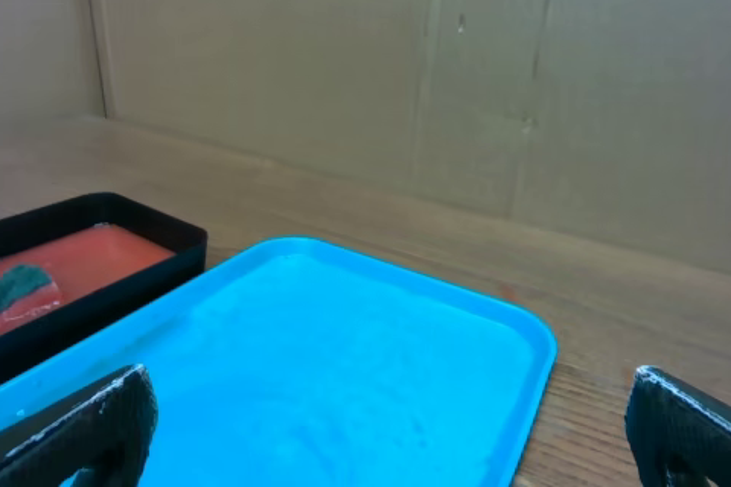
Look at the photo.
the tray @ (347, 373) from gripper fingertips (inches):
10.8
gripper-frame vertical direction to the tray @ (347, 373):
down
